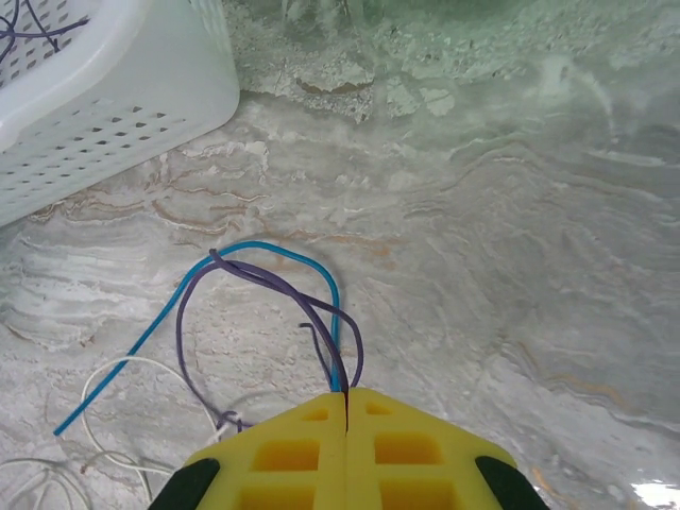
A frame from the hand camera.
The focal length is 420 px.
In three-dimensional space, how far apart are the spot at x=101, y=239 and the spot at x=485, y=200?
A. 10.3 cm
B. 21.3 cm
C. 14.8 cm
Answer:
B
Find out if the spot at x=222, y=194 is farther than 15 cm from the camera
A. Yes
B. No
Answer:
A
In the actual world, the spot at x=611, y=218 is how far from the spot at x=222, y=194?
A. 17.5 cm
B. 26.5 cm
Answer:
A
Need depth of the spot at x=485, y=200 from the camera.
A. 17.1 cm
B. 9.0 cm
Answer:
A
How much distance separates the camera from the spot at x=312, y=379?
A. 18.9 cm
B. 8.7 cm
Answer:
A
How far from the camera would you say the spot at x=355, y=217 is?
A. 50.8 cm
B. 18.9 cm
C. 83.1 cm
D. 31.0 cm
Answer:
B
